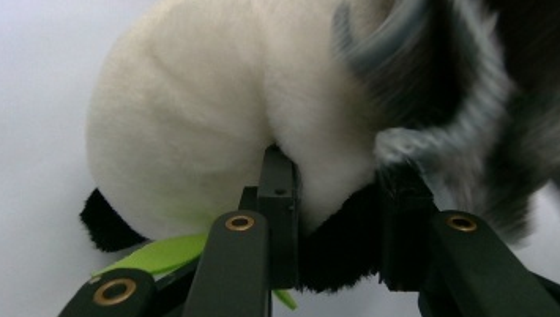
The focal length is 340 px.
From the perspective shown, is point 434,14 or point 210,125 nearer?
point 434,14

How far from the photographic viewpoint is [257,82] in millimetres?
89

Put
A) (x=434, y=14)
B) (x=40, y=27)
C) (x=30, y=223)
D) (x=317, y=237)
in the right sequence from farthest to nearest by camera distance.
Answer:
1. (x=40, y=27)
2. (x=30, y=223)
3. (x=317, y=237)
4. (x=434, y=14)

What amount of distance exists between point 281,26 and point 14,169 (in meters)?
0.14

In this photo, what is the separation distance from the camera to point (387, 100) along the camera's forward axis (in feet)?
0.27

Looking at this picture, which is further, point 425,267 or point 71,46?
point 71,46

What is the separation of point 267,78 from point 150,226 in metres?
0.07

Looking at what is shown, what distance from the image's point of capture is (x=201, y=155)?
10.0 cm

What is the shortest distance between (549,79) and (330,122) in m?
0.06

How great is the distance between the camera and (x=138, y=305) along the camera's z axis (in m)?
0.06

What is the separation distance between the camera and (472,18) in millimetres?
80

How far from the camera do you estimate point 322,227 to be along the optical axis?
0.10 m

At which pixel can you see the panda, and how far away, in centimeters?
(202, 111), 9.6 centimeters

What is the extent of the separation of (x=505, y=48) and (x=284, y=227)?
0.07 metres

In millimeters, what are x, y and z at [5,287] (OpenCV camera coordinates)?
(-103, 49, 136)

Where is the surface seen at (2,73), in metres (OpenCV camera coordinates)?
(-0.139, -0.043, 0.179)

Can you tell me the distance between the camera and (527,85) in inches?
3.40

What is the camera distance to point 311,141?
89mm
